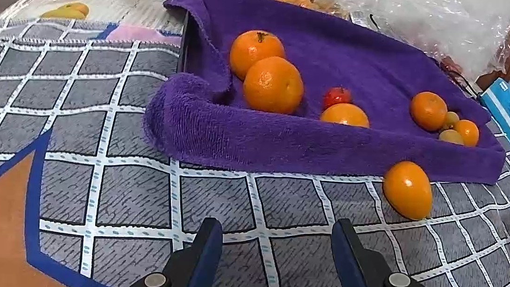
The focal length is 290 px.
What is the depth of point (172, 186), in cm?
13.9
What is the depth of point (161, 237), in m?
0.118
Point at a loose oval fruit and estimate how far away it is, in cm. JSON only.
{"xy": [407, 189], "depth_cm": 17.2}
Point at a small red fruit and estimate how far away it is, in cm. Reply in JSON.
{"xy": [337, 96], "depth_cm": 21.5}
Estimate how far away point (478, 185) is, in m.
0.245
